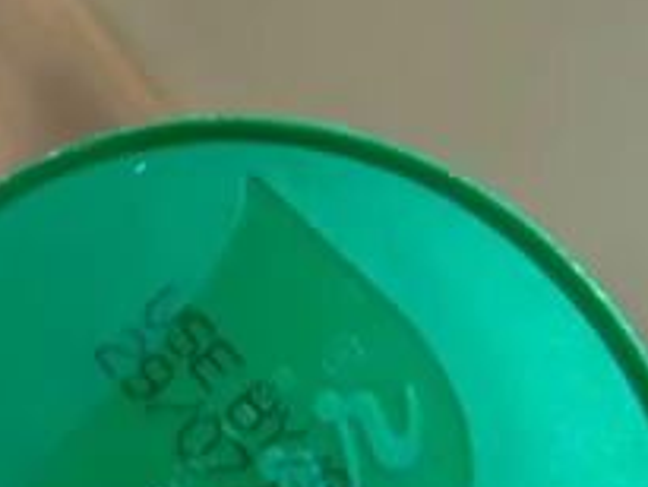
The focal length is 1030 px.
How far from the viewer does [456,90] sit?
0.70 metres

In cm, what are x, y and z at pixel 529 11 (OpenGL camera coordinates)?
(12.8, 14.7, -64.4)

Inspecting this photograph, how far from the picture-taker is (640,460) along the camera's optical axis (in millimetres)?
74

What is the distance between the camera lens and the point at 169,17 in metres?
0.71

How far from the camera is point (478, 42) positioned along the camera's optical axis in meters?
0.67

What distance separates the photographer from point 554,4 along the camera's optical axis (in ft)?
2.09

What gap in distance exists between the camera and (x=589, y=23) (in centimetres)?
64.0

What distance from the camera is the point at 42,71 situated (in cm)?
65.1

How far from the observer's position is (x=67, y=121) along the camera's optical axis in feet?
2.17

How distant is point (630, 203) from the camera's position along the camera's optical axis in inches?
29.41
